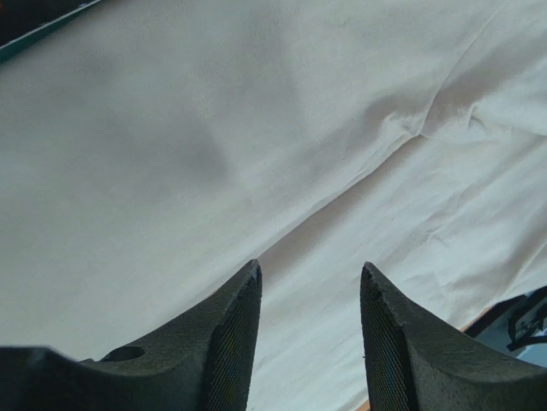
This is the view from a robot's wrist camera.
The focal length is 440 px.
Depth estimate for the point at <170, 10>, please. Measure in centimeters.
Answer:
13.1 cm
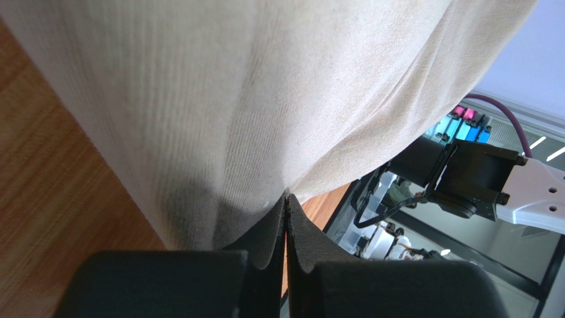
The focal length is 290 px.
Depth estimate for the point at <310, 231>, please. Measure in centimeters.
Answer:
9.4 cm
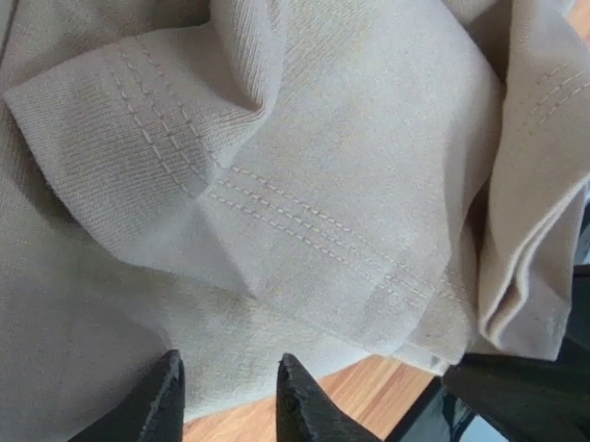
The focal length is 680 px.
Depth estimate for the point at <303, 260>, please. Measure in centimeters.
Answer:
14.3 cm
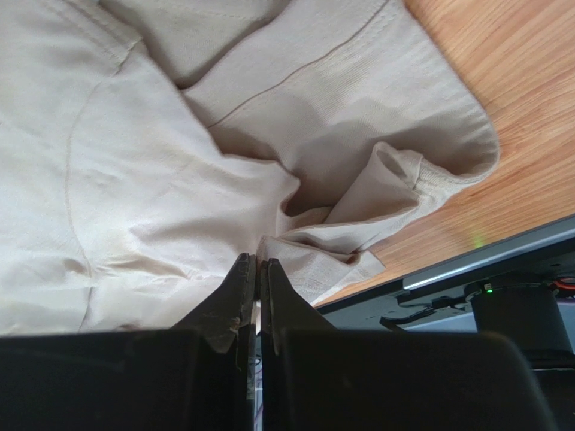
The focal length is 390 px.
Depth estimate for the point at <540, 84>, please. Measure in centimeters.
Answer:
15.9 cm
